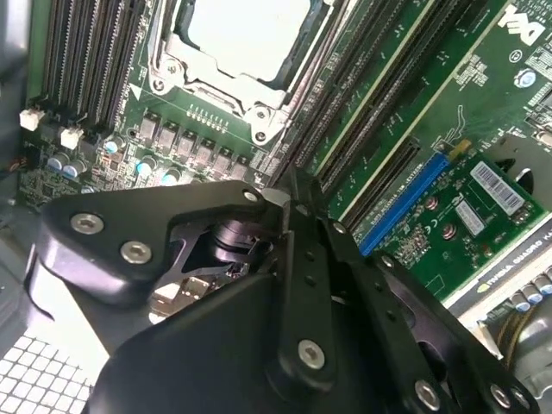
Operator: Who's closer to the camera, point (106,90) or point (386,391)?
Robot: point (386,391)
Operator: I want the one farther from the camera, point (543,329) or point (414,90).
Robot: point (543,329)
Operator: How far from the camera would you say point (379,163) is, in cm? No need to be exact. Number only.
Robot: 16
Operator: How far would I have to move to get from point (414,90) to point (59,217) in a straight line, in cm? No need to be exact. Number only.
Robot: 14
Operator: Let me know the depth of point (59,217). Measure in cm. No need to be exact. Number only.
Robot: 7
Operator: Let me know the depth of point (187,31). Measure in cm. No need to be exact. Number only.
Robot: 15
Operator: Please give distance of point (543,329) from point (386,391). Measure in cm. No need to be exact. Number only.
Robot: 21
Operator: What distance is there between point (379,163) and point (187,31), in cm? No need to be exact. Number only.
Robot: 10
